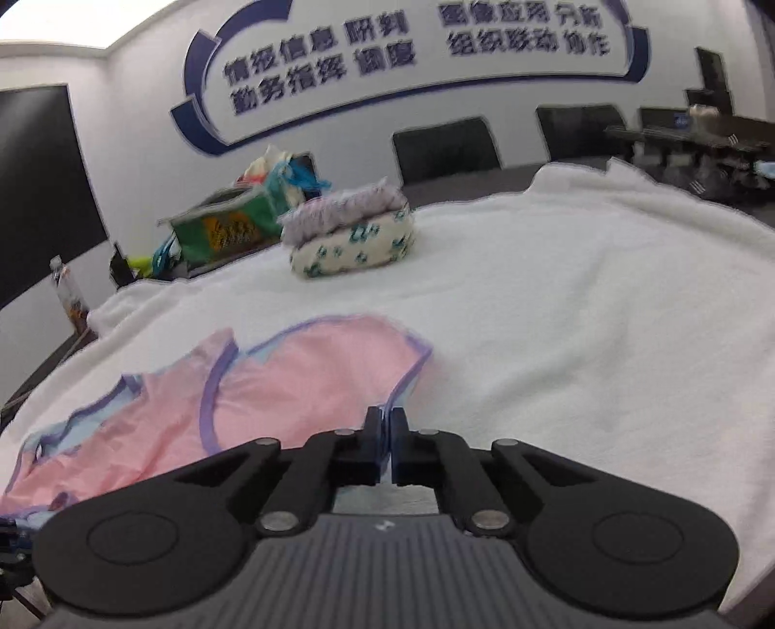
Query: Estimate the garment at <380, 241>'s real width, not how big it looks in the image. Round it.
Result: 0.06 meters
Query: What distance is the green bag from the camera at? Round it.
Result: 0.72 meters
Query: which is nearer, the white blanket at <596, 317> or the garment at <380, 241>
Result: the white blanket
